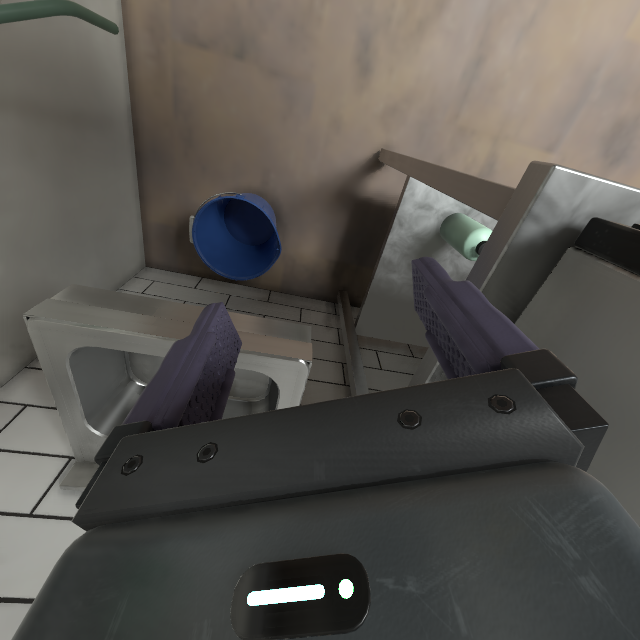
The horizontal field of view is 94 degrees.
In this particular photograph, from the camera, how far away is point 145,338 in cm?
41.9

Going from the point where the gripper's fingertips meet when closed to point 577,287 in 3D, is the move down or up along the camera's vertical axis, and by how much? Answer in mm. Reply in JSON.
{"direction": "up", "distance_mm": 25}

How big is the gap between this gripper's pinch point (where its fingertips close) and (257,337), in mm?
335

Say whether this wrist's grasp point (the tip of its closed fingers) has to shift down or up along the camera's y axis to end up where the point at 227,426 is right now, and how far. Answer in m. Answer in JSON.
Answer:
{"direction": "down", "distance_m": 0.033}

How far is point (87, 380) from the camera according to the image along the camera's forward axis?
1.634 feet

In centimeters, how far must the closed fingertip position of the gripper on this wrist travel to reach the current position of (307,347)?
33.0

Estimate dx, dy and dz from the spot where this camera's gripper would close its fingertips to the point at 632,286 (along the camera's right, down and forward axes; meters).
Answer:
(0.266, -0.021, 0.099)

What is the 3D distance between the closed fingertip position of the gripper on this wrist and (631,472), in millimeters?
284

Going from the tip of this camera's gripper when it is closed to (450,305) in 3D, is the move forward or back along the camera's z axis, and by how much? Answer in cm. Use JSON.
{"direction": "back", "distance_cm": 4.9}

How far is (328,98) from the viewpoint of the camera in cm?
97.6

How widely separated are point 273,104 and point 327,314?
78.1 cm

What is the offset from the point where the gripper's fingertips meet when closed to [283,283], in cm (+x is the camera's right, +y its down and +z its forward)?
(-16.6, -15.8, 118.7)

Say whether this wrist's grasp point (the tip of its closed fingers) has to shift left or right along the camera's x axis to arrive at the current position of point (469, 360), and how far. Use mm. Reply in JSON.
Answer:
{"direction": "right", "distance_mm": 43}

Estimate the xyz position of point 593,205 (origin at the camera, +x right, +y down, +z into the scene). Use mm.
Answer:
(285, -119, 308)

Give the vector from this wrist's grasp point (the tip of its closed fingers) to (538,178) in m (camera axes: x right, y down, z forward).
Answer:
(0.224, -0.137, 0.149)

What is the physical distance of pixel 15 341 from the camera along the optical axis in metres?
0.701

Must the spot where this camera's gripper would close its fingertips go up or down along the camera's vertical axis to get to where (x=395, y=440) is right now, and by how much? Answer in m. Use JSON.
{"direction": "down", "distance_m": 0.031}

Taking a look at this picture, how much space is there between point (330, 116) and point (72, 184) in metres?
0.799

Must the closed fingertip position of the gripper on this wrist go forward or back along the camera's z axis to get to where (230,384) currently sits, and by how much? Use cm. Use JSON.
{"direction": "back", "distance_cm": 2.0}

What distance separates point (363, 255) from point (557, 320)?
3.295 feet
